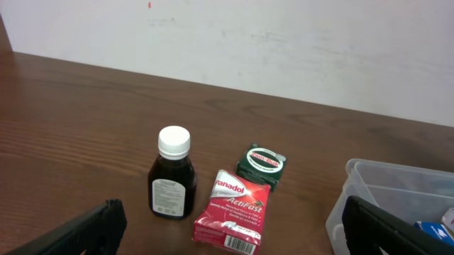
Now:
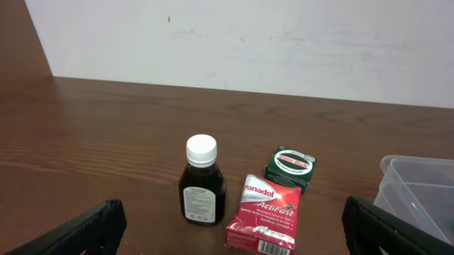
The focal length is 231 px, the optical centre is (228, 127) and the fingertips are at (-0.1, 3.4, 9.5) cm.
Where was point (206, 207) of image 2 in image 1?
[175, 200]
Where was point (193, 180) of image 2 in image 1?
[163, 172]
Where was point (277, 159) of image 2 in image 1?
[249, 156]
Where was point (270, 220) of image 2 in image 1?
[238, 216]
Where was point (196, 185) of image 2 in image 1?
[166, 178]
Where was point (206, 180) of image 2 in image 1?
[176, 173]
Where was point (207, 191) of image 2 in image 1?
[177, 184]
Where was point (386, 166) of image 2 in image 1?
[350, 168]
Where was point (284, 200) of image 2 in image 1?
[254, 197]
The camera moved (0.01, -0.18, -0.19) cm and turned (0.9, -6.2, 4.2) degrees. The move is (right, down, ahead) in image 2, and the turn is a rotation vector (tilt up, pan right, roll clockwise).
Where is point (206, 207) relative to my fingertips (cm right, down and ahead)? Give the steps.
Match in image 1: (175, 200)
Lens distortion: small
Corrected for the turn = (175, 200) rotated by (-0.9, 6.2, -4.2) degrees = (206, 205)
Shift in y = 205 - 207 = -2 px, too small to triangulate
Depth ≈ 25.4 cm
Right of the camera = (x - centre x) × depth / focal length = (206 - 228) × 25.4 / 231 = -2.4 cm
Down from the camera = (y - centre y) × depth / focal length = (207 - 127) × 25.4 / 231 = 8.8 cm
From the fingertips = (right, down, depth) - fingertips = (-2.4, 8.8, 25.4) - (-0.1, 3.4, 9.5) = (-2.3, 5.4, 15.9) cm
Between the fingers? no
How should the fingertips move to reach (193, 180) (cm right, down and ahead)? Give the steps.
Match in image 1: (163, 172)
Lens distortion: small
Corrected for the turn = (163, 172) rotated by (-0.9, 6.2, -4.2) degrees = (193, 178)
Shift in y = 178 - 180 = -2 px, too small to triangulate
Depth ≈ 23.6 cm
Right of the camera = (x - centre x) × depth / focal length = (193 - 228) × 23.6 / 231 = -3.6 cm
Down from the camera = (y - centre y) × depth / focal length = (180 - 127) × 23.6 / 231 = 5.4 cm
From the fingertips = (right, down, depth) - fingertips = (-3.6, 5.4, 23.6) - (-0.1, 3.4, 9.5) = (-3.5, 2.0, 14.1) cm
Between the fingers? no
